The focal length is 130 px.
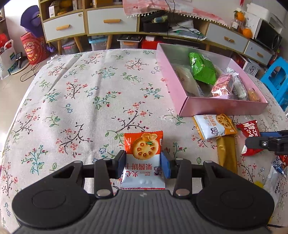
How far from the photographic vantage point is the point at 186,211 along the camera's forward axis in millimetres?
45

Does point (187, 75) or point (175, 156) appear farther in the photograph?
point (187, 75)

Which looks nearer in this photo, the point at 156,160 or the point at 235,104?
the point at 156,160

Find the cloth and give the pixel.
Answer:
(81, 89)

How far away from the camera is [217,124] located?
19.0 centimetres

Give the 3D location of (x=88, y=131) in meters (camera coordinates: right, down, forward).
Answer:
(-0.080, 0.013, 0.186)

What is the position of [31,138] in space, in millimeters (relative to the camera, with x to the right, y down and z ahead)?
(-184, 28, 164)

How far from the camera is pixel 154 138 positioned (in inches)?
5.78

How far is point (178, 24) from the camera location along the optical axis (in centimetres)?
82.2

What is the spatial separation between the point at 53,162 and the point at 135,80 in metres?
0.209

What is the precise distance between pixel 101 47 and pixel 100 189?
1151 millimetres

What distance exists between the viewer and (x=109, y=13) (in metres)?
0.681

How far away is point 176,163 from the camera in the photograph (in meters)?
0.096

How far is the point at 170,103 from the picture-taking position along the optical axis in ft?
0.760

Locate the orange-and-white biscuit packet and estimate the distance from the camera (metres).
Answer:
(142, 160), 0.135 metres

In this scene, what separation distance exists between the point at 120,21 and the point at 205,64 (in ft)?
2.726

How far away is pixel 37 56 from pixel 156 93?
132.0 cm

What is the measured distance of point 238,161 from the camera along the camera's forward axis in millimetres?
175

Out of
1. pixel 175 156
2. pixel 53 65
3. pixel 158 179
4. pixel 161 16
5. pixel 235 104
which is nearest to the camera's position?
pixel 158 179
